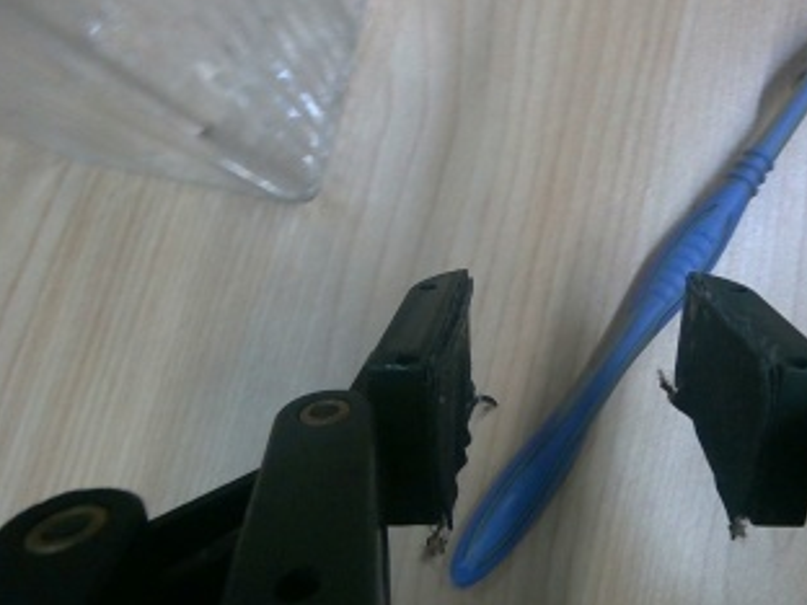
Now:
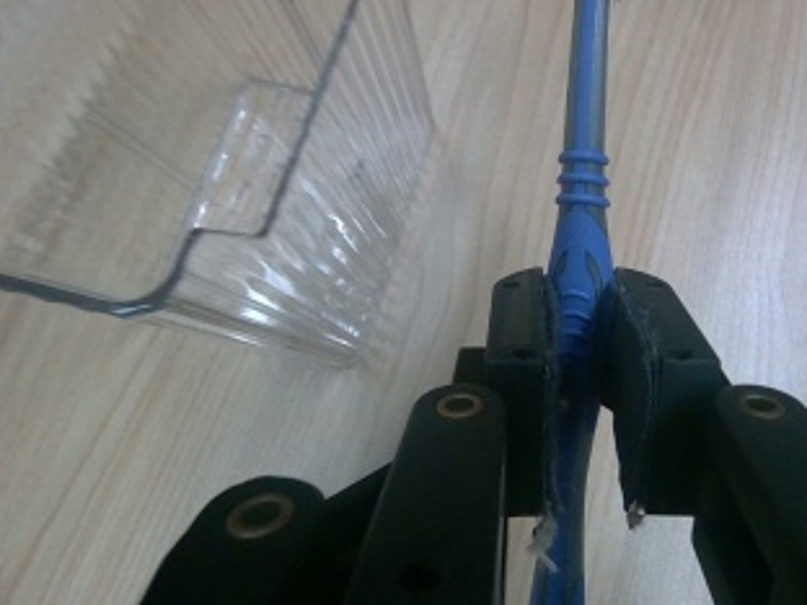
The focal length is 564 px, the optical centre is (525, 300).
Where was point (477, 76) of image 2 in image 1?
out of view
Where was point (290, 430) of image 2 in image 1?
[242, 280]
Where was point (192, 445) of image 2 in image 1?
[125, 305]
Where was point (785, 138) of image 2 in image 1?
out of view
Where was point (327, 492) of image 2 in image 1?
[293, 350]
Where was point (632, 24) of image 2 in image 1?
out of view
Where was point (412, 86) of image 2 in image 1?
out of view
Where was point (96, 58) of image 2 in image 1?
out of view
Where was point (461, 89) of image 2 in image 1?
out of view
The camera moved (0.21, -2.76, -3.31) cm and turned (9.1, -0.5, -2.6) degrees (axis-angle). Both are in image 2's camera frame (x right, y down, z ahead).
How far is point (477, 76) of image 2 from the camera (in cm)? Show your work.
Match in image 1: out of view, so can't triangulate
Estimated depth ≈ 21.4 cm
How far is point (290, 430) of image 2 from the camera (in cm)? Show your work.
Match in image 1: (242, 280)
Lens distortion: small
Without the rotation = (242, 280) rotated by (-9.1, 0.5, 2.6) degrees = (246, 357)
Shift in y = 357 - 430 = -73 px
Pixels from centre = 357 - 300 = 57 px
Depth = (focal length · move down - pixels from centre · move ahead) / shift = (564 · (-2.76) - 57 · (-3.31)) / (-73) = (-1556.64 - (-188.67)) / (-73) = -1367.97 / (-73) = 18.7 cm
